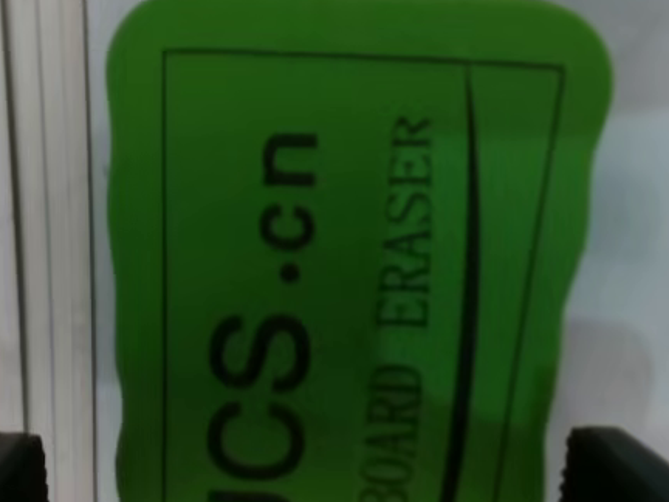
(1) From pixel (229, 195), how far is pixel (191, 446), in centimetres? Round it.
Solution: about 4 centimetres
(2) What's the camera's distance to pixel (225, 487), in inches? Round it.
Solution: about 5 inches
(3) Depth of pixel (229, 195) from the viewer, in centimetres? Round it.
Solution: about 12 centimetres
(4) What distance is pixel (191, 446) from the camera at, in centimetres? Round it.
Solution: about 13 centimetres
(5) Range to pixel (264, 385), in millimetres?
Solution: about 128 millimetres
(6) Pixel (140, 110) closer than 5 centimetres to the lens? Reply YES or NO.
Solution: NO
